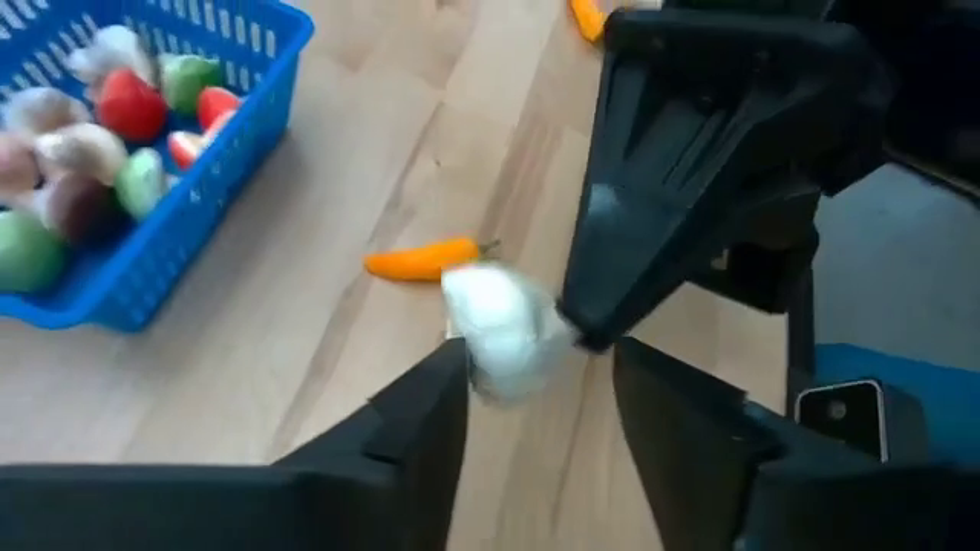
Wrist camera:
Suppose the image is cut down the middle and the two halves trade places. Would the part of the blue basket at (253, 32) then sit in the right-hand half?
[A] yes [B] no
A
The blue basket at (253, 32) would vanish from the frame earliest under a pan in which direction, right or left?
[A] right [B] left
A
With the camera's leftward direction counted as positive, is the sideways correction the gripper needs to line up with the orange carrot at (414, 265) negative or positive?
[A] positive [B] negative
A
